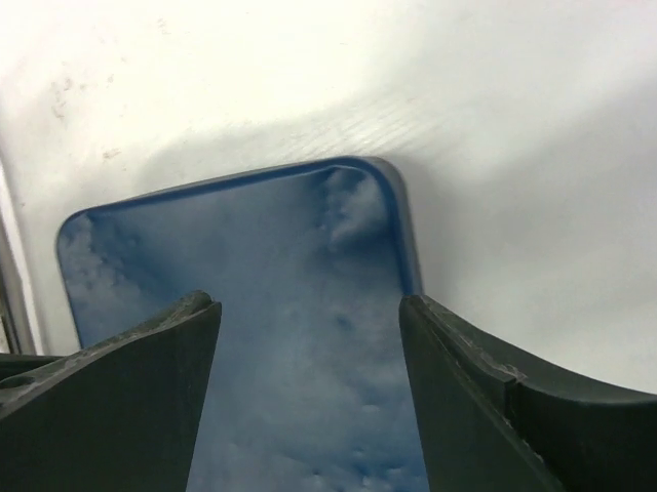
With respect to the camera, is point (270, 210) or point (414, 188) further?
point (414, 188)

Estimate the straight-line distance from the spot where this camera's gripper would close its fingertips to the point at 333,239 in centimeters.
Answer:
4.9

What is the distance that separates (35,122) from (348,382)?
28.9 cm

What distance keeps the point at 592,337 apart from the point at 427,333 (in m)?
0.157

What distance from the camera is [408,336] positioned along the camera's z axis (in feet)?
0.463

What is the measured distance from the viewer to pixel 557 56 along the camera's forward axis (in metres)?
0.211

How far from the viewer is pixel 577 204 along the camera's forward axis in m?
0.220

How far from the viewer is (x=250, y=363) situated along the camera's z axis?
0.707ft

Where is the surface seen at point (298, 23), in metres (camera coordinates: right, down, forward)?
(-0.017, -0.123, 0.245)

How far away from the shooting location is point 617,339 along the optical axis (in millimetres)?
225

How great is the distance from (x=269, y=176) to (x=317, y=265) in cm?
4.5

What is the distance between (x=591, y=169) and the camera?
8.49 inches

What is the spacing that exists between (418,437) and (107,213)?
18.7 centimetres

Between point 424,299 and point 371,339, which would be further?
point 371,339

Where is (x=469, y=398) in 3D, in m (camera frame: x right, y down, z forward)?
(0.027, 0.030, 0.087)

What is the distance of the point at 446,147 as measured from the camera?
0.765 feet

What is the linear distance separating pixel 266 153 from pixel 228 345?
0.115m

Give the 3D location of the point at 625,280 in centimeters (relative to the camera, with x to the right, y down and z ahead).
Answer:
(14.5, 1.7, 22.0)

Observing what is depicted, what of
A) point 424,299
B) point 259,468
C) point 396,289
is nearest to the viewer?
point 424,299

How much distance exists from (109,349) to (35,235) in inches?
11.86

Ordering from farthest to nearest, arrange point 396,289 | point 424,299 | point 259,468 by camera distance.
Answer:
point 259,468
point 396,289
point 424,299

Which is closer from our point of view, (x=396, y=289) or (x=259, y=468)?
(x=396, y=289)

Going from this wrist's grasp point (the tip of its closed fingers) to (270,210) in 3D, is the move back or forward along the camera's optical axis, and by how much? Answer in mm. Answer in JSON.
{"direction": "forward", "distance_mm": 48}

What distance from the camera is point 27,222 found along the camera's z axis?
1.091 feet

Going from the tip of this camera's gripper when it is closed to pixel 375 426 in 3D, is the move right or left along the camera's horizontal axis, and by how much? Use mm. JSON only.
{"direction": "right", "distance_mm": 29}

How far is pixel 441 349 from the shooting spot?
10.5 centimetres

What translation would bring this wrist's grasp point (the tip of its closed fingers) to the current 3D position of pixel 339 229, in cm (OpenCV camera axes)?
(1.2, -2.5, 4.2)
